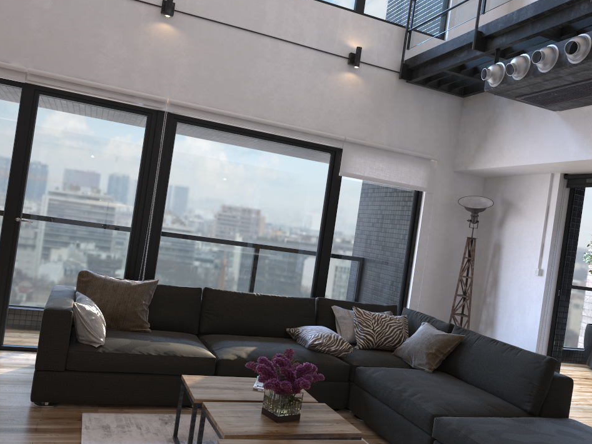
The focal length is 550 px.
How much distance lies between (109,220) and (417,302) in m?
3.00

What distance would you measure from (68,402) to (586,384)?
18.3 ft

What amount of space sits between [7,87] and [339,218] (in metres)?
2.95

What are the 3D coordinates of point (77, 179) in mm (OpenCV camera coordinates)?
(-1743, -336, 4448)

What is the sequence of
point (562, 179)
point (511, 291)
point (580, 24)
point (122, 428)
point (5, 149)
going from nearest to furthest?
point (122, 428) < point (580, 24) < point (5, 149) < point (562, 179) < point (511, 291)

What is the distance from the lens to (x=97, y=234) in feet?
14.8

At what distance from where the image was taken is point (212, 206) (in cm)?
483

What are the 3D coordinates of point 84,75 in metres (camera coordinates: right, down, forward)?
(-1.65, -1.14, 4.36)

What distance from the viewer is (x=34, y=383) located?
3.19 m

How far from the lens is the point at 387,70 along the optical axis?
17.4 feet

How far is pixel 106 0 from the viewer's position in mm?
4401

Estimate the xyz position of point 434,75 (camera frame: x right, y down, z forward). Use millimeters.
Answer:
(1315, -1388, 5249)

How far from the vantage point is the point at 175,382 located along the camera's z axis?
347cm

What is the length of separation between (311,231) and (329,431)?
2.83 meters

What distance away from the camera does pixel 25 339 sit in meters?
4.35

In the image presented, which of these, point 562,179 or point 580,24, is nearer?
point 580,24

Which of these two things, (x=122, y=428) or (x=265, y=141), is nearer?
(x=122, y=428)

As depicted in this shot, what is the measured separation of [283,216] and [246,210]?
0.35 metres

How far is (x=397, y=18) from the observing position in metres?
5.38

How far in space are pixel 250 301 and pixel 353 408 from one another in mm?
1161

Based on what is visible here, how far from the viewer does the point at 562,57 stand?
348cm

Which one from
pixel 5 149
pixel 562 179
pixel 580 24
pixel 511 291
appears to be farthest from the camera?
pixel 511 291

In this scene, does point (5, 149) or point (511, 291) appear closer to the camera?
point (5, 149)
